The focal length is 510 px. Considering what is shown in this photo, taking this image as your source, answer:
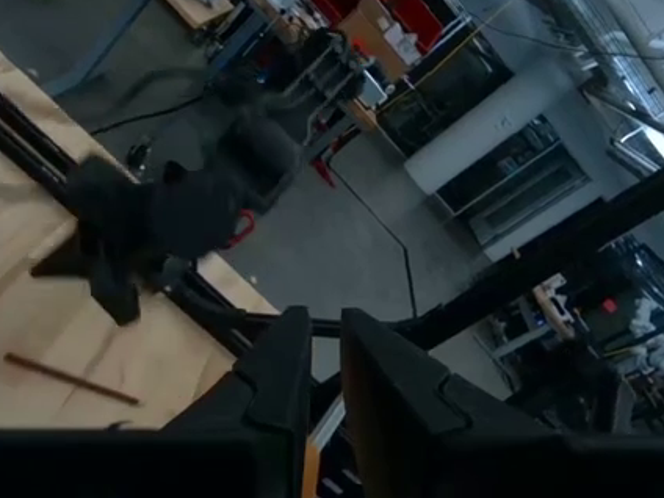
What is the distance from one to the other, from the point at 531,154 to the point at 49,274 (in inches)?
240.91

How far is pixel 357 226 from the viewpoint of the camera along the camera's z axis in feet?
15.339

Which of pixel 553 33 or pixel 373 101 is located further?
pixel 553 33

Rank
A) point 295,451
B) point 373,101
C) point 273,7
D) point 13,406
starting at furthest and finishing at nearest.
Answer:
point 373,101, point 273,7, point 13,406, point 295,451

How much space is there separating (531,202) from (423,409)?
6.464 m

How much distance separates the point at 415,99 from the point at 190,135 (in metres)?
3.684

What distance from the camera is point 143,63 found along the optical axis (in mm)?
3234

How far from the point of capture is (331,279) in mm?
3514

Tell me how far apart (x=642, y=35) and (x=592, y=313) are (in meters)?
2.585

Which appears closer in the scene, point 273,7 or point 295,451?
point 295,451

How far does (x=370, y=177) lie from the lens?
19.109ft

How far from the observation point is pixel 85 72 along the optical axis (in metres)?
2.381

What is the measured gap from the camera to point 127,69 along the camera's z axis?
9.894 ft

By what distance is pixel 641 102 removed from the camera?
4.759 metres

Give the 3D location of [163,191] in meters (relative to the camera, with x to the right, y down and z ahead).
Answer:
(-0.138, -0.047, 0.403)

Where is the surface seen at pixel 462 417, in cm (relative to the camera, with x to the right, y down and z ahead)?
(1.6, 2.0, 6.3)

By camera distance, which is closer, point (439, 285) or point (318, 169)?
point (318, 169)

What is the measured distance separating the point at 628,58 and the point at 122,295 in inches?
209.24

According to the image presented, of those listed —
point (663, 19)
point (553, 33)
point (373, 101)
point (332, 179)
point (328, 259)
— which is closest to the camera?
point (373, 101)

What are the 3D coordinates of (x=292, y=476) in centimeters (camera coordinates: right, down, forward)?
(-0.5, 3.0, 6.6)

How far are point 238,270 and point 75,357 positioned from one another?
6.949ft

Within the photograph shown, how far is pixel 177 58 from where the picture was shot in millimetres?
3736

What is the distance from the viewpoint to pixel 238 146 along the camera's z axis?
0.454 metres
